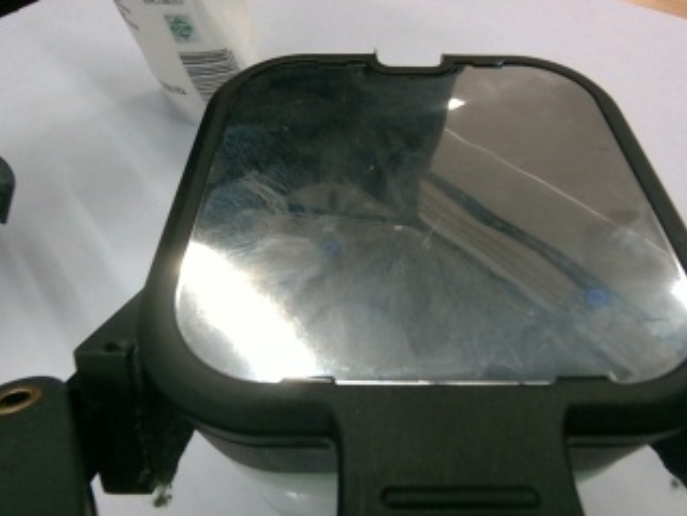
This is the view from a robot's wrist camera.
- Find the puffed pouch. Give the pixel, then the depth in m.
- I can't tell, because I don't see any puffed pouch.
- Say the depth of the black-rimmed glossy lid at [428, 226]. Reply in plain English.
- Measured from the camera, the black-rimmed glossy lid at [428, 226] is 0.079 m away.
